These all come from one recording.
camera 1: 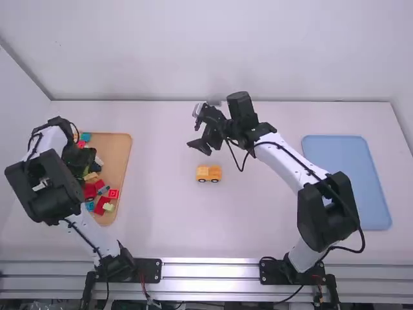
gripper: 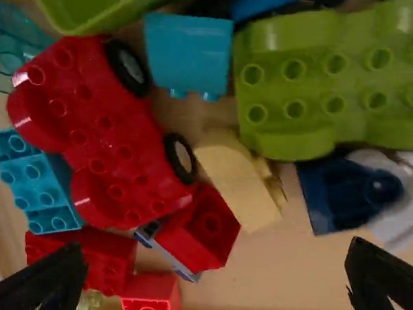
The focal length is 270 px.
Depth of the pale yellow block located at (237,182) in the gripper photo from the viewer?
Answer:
4.6 in from the camera.
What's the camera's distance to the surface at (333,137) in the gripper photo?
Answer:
The camera is 4.3 in from the surface at (333,137) in the gripper photo.
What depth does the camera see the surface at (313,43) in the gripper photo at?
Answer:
Close to 3.8 in.
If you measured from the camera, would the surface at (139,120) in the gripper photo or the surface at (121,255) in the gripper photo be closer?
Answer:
The closer one is the surface at (139,120) in the gripper photo.
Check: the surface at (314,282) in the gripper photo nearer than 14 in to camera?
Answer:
yes
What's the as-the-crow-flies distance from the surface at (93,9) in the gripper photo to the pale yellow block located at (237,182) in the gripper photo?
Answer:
They're about 3.4 in apart.
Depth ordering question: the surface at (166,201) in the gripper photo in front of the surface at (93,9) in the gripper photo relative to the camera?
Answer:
no
